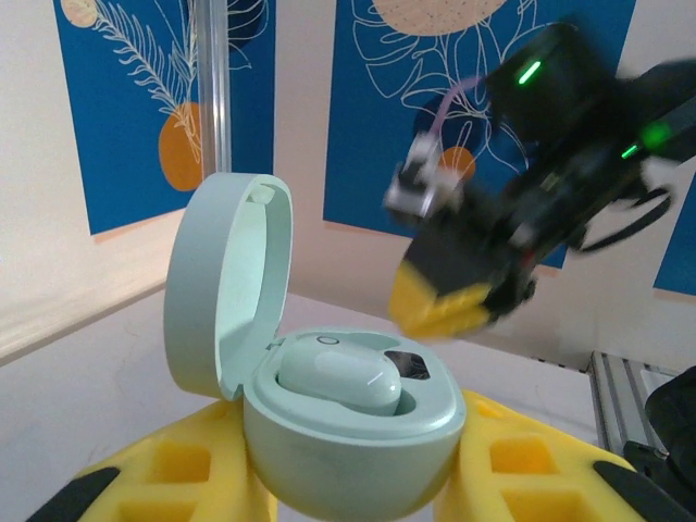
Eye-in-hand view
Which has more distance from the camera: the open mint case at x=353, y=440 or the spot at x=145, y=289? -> The spot at x=145, y=289
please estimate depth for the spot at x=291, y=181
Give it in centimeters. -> 81.1 centimeters
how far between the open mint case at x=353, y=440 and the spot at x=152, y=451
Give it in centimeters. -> 3.4 centimeters
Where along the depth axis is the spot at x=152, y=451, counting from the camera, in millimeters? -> 70 millimeters
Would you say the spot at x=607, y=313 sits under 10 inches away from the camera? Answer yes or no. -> No
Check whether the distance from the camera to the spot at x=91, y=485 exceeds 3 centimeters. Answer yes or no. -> Yes
